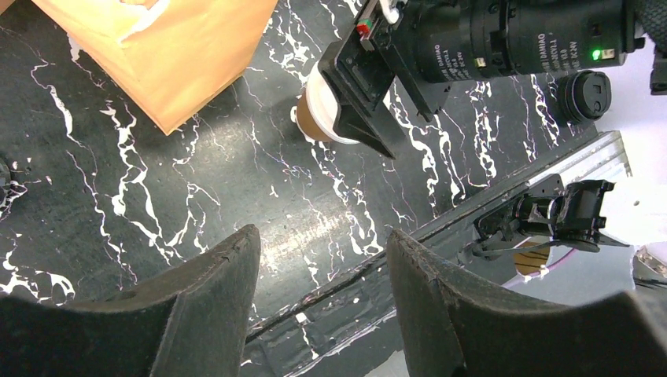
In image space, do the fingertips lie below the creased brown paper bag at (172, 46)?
Yes.
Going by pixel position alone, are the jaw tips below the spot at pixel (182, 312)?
No.
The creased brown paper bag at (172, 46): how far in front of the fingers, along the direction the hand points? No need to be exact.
Approximately 96 millimetres.
